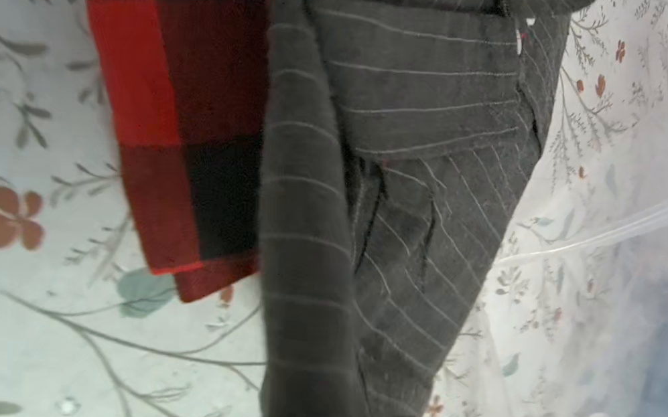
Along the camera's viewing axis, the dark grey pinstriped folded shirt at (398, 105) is 16.5 cm out.
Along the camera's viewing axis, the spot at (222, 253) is 16.1 cm out.
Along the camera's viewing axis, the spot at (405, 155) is 17.9 cm out.
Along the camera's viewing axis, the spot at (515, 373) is 29.9 cm out.
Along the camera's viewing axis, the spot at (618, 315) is 38.1 cm out.
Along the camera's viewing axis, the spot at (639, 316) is 40.8 cm out.
